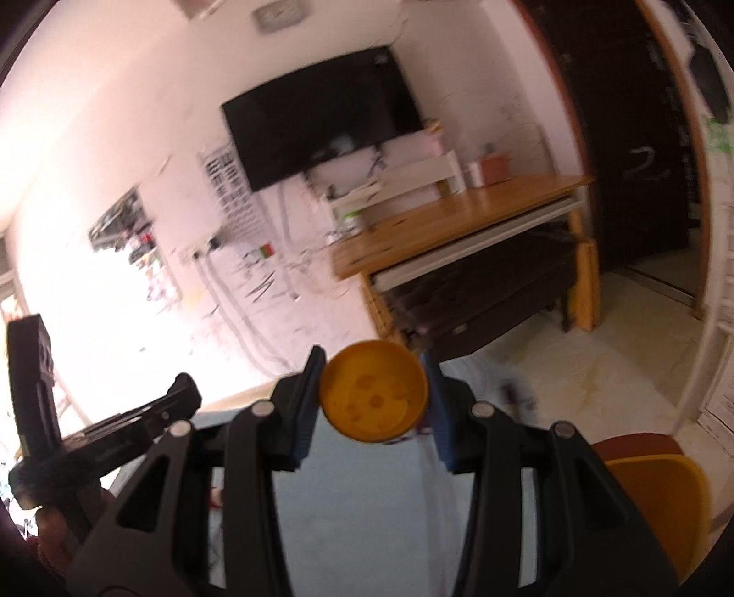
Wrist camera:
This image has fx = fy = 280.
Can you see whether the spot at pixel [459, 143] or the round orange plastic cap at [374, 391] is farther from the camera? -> the spot at pixel [459, 143]
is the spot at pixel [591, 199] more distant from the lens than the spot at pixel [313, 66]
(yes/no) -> yes
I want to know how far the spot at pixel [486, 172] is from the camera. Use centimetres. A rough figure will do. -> 132 centimeters
